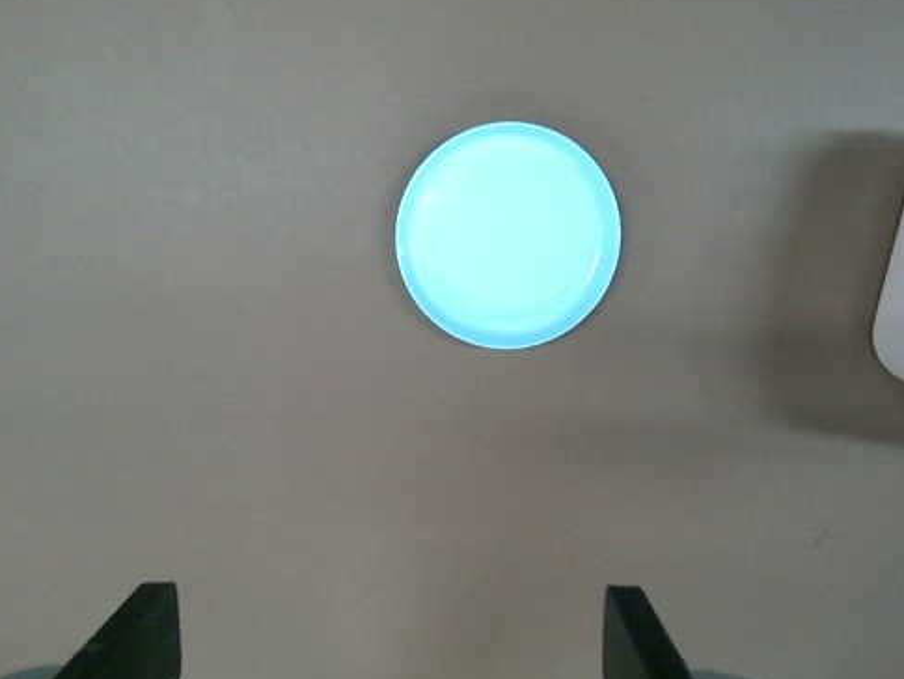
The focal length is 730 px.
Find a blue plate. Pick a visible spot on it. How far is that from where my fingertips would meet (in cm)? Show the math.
Where the fingertips would meet: at (391, 626), depth ~ 16.4 cm
Blue plate: at (507, 215), depth ~ 60.5 cm
Ahead = object depth - fingertip depth = 60.5 - 16.4 = 44.1 cm
Right of the fingertips ~ 7.0 cm
Down from the fingertips ~ -17.7 cm
Straight-line distance = sqrt(ahead**2 + right**2 + down**2) = sqrt(44.1**2 + 7.0**2 + (-17.7)**2) = 48.0 cm
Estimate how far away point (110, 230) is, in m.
0.627
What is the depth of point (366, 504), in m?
0.660
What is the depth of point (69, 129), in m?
0.614
